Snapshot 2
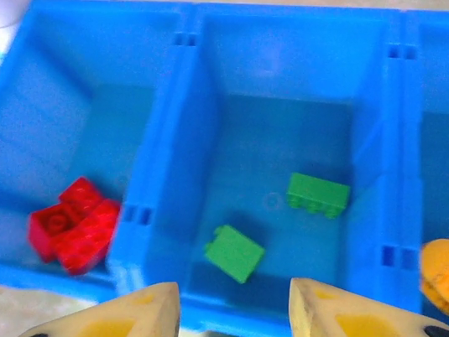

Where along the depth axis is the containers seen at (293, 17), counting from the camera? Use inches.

9.4 inches

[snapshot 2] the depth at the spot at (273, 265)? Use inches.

11.3 inches

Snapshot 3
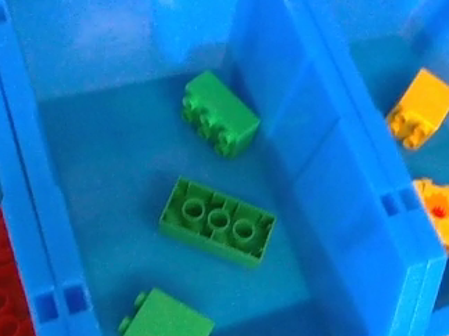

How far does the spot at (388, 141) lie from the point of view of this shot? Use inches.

10.2 inches

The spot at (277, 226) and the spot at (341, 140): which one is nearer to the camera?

the spot at (341, 140)

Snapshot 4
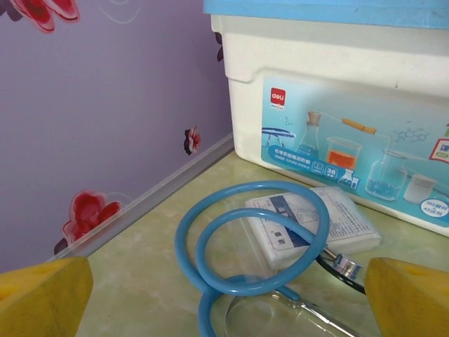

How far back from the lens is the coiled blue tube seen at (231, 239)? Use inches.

9.3 inches

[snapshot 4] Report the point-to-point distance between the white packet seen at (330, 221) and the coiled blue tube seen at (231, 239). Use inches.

3.2 inches

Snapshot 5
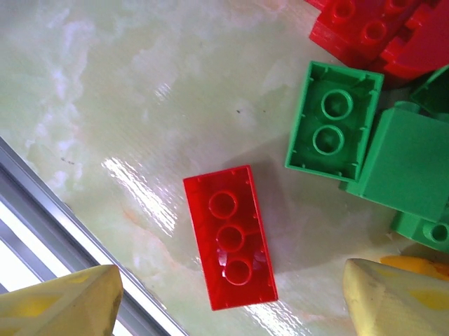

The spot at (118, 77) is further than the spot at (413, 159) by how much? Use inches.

1.8 inches

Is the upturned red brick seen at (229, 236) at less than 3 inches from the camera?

no

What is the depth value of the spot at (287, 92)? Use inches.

5.6 inches

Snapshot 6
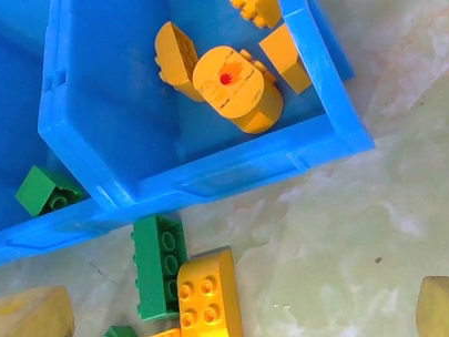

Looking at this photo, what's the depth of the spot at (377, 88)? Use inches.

10.5 inches

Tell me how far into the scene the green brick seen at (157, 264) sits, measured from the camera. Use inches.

10.9 inches

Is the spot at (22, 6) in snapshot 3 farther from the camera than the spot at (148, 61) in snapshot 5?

yes

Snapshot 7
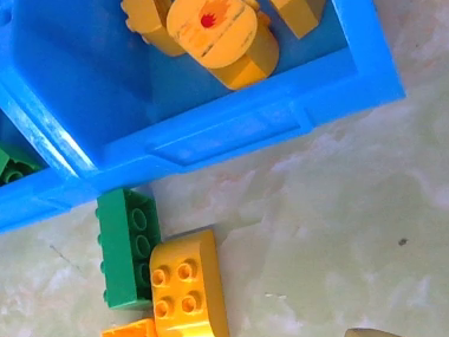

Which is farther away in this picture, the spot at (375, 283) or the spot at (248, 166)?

the spot at (248, 166)

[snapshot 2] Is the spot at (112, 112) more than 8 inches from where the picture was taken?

yes

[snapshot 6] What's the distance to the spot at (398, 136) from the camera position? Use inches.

9.9 inches

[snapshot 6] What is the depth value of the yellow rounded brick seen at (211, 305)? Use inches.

10.3 inches

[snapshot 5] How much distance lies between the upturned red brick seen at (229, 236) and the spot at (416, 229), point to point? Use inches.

3.3 inches

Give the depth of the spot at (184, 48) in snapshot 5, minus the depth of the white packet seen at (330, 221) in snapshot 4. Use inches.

-2.6 inches

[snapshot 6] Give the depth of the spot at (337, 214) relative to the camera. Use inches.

10.2 inches

